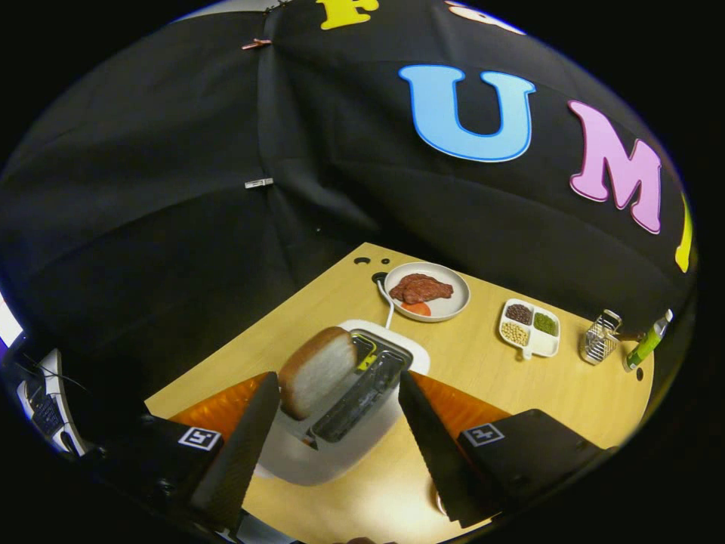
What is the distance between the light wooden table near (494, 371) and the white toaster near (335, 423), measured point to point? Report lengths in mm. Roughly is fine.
339

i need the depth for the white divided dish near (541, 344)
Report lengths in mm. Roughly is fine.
395

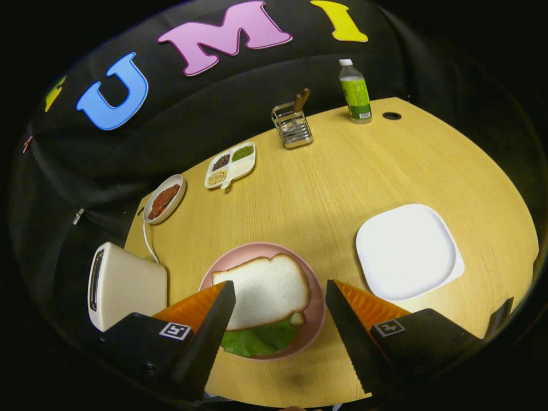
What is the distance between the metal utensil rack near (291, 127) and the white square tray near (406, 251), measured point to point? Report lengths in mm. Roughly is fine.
374

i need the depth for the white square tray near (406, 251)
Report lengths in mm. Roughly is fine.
190

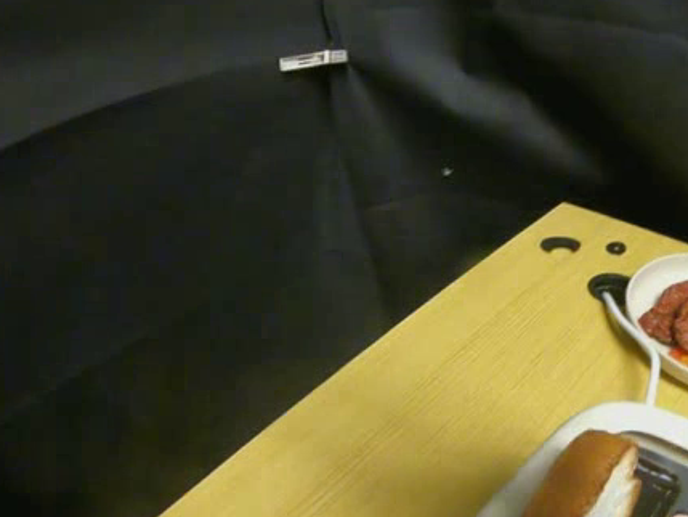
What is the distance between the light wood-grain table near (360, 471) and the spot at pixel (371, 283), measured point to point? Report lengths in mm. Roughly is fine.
537

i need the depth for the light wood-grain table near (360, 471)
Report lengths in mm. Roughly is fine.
354

